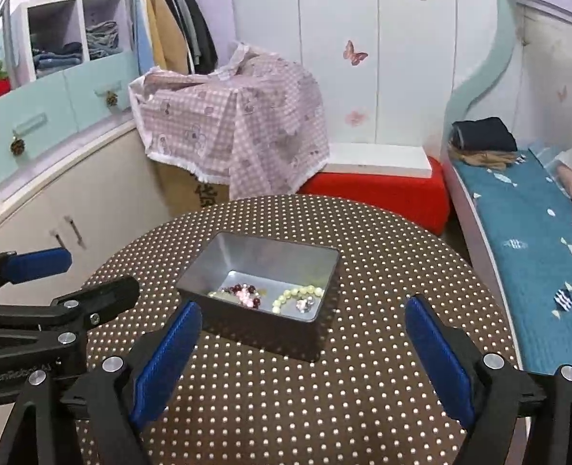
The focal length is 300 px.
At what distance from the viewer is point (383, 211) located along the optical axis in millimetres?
454

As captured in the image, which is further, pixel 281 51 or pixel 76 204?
pixel 281 51

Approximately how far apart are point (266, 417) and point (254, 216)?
32.1 centimetres

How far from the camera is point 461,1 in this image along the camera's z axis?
0.928 metres

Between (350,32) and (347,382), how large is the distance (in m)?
1.515

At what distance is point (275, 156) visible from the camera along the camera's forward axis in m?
1.083

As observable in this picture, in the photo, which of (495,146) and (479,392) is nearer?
(479,392)

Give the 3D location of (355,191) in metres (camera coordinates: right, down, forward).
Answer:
(0.319, -0.187, 1.333)

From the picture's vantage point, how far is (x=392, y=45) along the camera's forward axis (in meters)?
1.199

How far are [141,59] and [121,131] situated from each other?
34.3 centimetres

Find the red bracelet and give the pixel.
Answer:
(245, 294)

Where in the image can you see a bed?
[569,282]

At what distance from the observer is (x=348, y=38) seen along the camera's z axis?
1.241 meters

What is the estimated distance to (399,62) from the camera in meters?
1.241

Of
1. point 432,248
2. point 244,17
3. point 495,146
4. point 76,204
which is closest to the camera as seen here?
point 432,248

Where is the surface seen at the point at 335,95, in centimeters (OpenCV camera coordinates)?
(25.7, -72.4, 144.3)

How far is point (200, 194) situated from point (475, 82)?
142.7cm

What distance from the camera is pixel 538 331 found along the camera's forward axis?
1.604ft

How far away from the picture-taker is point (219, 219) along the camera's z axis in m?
0.488

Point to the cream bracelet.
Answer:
[302,297]
